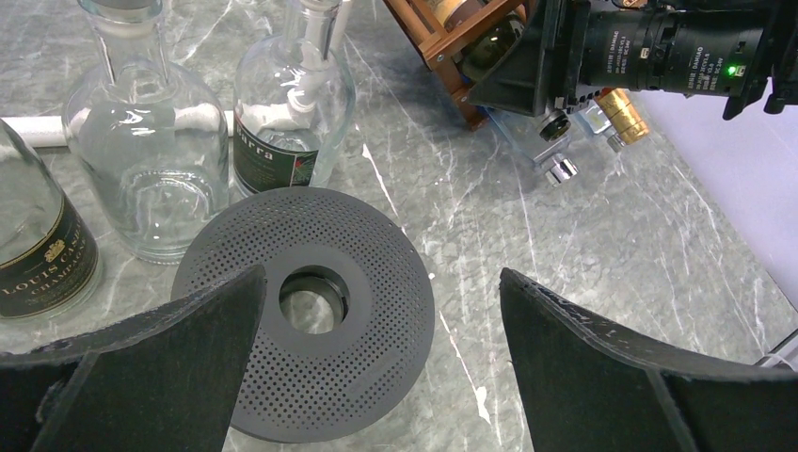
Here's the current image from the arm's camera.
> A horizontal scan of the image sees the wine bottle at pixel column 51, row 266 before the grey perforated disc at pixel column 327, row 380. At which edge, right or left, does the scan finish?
Right
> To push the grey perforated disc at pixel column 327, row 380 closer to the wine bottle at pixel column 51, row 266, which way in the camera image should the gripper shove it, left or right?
Left
